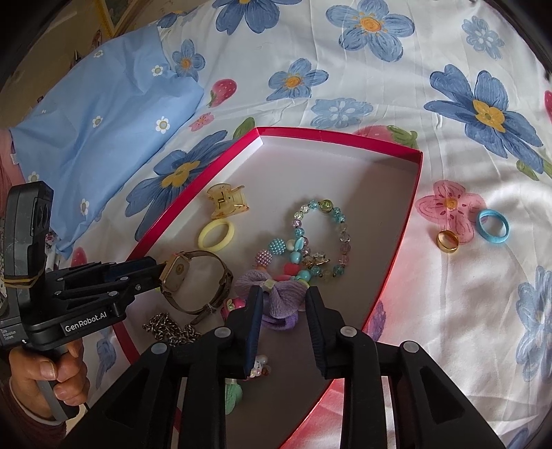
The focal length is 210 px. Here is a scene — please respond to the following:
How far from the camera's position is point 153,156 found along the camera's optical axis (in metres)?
0.456

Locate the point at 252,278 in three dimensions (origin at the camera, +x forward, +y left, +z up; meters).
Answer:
(0.138, 0.018, -0.028)

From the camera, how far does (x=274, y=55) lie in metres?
0.358

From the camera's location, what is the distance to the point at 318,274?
14.0 cm

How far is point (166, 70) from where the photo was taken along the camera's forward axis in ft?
1.631

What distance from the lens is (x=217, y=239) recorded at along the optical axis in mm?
188

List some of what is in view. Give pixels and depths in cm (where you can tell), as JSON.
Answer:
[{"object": "purple scrunchie", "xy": [276, 297], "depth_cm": 12.2}, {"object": "blue hair tie", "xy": [493, 227]}, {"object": "beaded bracelet", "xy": [321, 238]}, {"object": "gold ring", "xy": [449, 242]}, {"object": "blue pillow", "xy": [104, 121]}]

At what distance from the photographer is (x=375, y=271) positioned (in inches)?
5.22

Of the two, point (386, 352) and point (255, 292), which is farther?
point (255, 292)

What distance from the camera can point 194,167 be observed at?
33.0 centimetres

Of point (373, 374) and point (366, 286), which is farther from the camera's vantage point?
point (366, 286)

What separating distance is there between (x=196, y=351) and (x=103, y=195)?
0.545m

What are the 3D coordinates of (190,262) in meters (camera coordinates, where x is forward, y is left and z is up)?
(0.179, 0.081, -0.023)

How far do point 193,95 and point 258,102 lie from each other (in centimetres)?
26.3

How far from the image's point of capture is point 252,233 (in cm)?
18.1

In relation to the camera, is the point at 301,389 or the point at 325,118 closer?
the point at 301,389

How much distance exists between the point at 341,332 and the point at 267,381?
0.068 meters

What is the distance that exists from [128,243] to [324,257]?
0.299m
